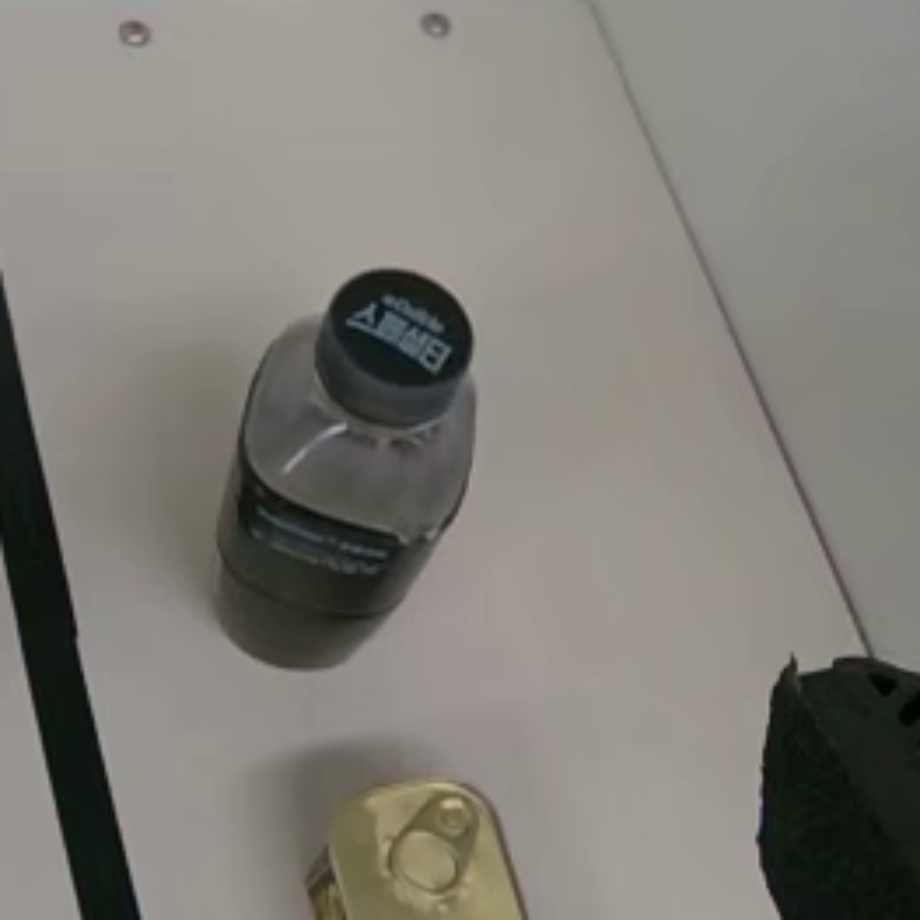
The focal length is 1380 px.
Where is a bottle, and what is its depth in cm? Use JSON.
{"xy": [348, 473], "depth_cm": 37.4}
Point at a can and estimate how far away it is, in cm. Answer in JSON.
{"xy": [418, 904], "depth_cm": 41.6}
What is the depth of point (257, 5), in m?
0.614
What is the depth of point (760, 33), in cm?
55.7
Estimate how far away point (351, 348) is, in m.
0.349
